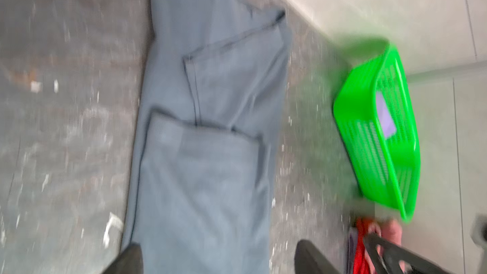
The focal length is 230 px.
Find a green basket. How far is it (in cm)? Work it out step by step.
Pixel: (385, 161)
Endpoints: (362, 64), (395, 208)
Size in the image = sqrt((395 - 362)^2 + (208 - 64)^2) = 148 px
True size ≈ 33.3 cm
Depth = focal length * true size / size in the image = 230 * 33.3 / 148 = 51.7 cm
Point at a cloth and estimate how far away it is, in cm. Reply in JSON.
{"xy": [200, 192], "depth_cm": 28.5}
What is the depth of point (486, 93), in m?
0.581
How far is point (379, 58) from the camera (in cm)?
52.9
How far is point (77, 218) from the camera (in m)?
0.202
